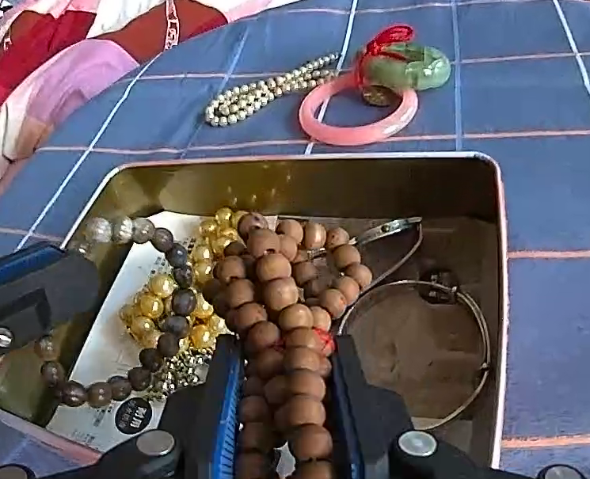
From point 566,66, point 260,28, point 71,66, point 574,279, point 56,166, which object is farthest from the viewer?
point 71,66

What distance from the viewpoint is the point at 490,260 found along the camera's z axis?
0.202m

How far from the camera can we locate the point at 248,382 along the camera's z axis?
0.106m

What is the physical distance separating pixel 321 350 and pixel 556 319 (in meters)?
0.127

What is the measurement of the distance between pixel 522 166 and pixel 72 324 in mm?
250

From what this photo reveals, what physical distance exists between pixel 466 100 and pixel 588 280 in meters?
0.149

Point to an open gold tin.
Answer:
[500, 225]

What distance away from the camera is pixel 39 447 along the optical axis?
0.625 ft

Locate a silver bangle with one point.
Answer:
(435,367)

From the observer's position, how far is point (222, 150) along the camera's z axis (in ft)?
1.039

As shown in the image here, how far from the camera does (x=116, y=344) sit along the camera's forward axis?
0.736 ft

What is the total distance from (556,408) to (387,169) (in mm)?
122

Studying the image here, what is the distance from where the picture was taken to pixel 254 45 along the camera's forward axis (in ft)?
1.289

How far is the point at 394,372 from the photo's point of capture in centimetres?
18.3

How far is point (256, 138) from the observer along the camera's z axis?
315 millimetres

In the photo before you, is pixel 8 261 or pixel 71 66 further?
pixel 71 66

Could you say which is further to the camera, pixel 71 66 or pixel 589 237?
pixel 71 66

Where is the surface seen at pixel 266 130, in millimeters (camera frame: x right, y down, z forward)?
(-19, -72, 318)

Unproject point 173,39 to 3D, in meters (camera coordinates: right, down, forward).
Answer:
(-0.185, -0.306, 0.689)
